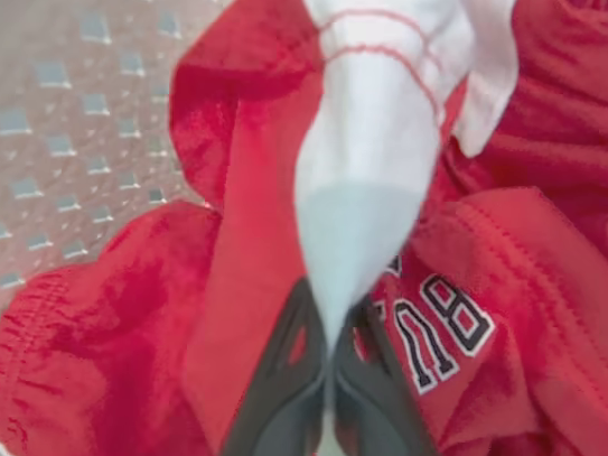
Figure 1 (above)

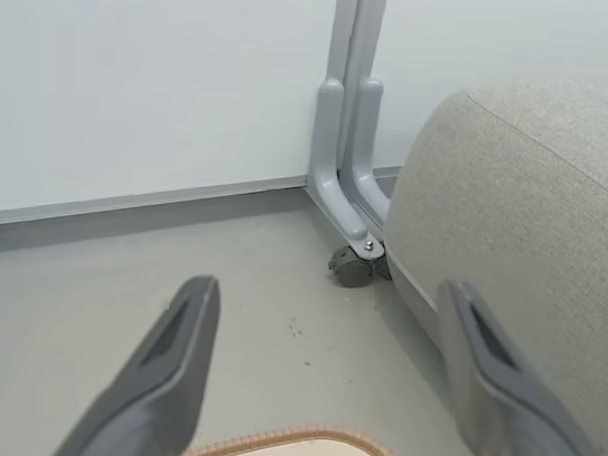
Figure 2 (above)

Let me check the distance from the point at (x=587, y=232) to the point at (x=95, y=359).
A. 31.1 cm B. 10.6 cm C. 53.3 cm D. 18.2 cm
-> C.
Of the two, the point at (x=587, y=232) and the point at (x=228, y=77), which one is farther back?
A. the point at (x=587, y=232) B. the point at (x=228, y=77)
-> B.
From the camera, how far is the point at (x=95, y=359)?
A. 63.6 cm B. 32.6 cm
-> A.
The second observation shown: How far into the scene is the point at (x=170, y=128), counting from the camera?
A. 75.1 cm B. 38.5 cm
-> A.
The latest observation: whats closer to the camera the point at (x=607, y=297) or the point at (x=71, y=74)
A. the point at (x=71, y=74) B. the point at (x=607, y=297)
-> B.
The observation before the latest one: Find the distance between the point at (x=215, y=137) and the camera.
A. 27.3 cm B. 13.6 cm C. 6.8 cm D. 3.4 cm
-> B.
